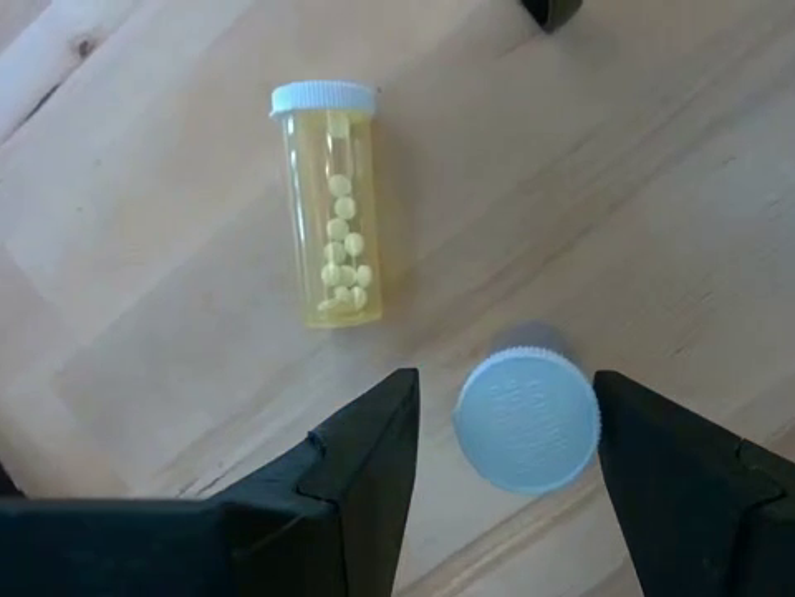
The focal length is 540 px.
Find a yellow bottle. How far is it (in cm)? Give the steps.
Location: (333, 206)
Endpoints: (322, 79), (331, 326)
Size in pixels = sqrt((331 - 322)^2 + (326 - 79)^2) = 247 px
Real size ≈ 6.8 cm
Depth = focal length * real size / size in pixels = 540 * 6.8 / 247 = 14.9 cm
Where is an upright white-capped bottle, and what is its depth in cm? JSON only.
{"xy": [529, 420], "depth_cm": 9.8}
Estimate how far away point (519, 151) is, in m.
0.152
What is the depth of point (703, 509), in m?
0.068
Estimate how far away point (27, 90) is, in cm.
16.9
